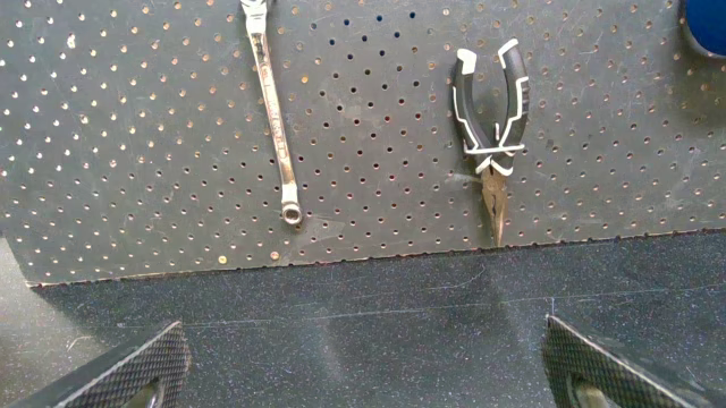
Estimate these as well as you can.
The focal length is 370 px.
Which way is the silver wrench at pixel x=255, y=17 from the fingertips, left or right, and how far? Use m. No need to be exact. Left by 0.09 meters
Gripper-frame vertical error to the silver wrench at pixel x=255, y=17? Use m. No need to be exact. Up by 0.08 meters
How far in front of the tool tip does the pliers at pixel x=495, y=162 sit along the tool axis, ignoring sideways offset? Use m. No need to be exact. 0.21 meters
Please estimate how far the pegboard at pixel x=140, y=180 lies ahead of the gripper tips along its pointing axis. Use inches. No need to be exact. 9 inches
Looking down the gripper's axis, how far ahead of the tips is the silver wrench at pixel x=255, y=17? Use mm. 225 millimeters
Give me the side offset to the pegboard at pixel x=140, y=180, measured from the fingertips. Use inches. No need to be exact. Left by 8 inches
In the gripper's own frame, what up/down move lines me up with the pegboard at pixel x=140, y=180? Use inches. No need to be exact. Down by 2 inches
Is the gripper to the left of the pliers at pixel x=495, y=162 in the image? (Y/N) Y
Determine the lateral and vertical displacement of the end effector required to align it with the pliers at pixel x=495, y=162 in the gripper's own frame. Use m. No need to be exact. Right by 0.10 meters, then down by 0.03 meters
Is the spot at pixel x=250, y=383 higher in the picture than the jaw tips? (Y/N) N
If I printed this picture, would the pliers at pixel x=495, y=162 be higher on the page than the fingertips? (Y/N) Y
